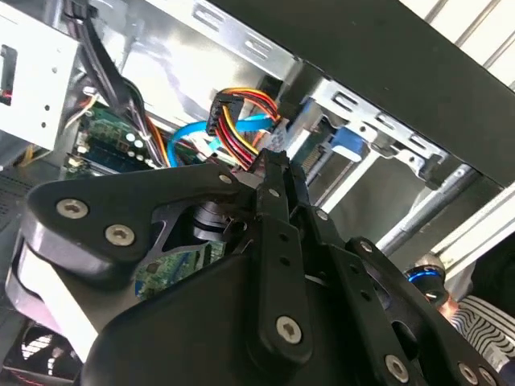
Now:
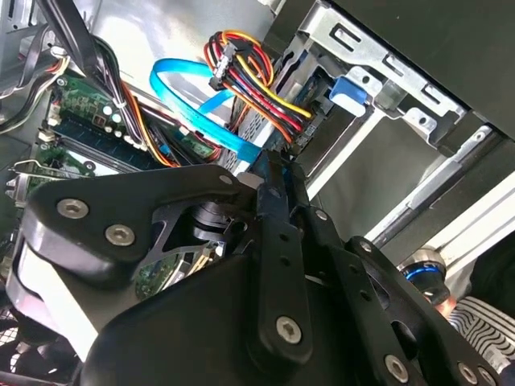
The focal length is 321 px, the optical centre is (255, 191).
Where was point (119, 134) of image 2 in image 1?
[141, 158]
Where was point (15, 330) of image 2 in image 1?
[49, 336]
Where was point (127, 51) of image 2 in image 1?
[147, 83]
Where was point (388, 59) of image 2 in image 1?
[380, 117]
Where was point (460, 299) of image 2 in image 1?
[462, 298]
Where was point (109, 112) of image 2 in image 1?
[132, 139]
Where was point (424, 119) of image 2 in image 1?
[413, 158]
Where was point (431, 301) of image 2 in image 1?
[432, 302]
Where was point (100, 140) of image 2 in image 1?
[124, 164]
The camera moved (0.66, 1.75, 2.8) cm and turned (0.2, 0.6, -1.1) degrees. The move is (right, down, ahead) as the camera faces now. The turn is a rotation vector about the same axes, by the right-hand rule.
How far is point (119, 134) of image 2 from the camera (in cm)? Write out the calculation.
Same point in image 1: (141, 158)
Lens distortion: small
Without the rotation = (141, 158) rotated by (-0.2, -0.6, 1.1) degrees = (138, 157)
Shift in y = 157 - 134 = 23 px
Pixels from centre = 157 - 191 = -34 px
Depth = (focal length · move down - pixels from centre · move ahead) / shift = (321 · 1.75 - (-34) · 2.8) / 23 = (561.75 - (-95.2)) / 23 = 656.95 / 23 = 28.6 cm
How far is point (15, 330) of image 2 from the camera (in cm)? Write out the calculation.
Same point in image 1: (49, 336)
Lens distortion: small
Without the rotation = (49, 336) rotated by (-0.2, -0.6, 1.1) degrees = (41, 334)
Shift in x = 41 - 15 = 26 px
Pixels from centre = 41 - 255 = -214 px
Depth = (focal length · move right - pixels from centre · move ahead) / shift = (321 · 0.66 - (-214) · 2.8) / 26 = (211.86 - (-599.2)) / 26 = 811.06 / 26 = 31.2 cm
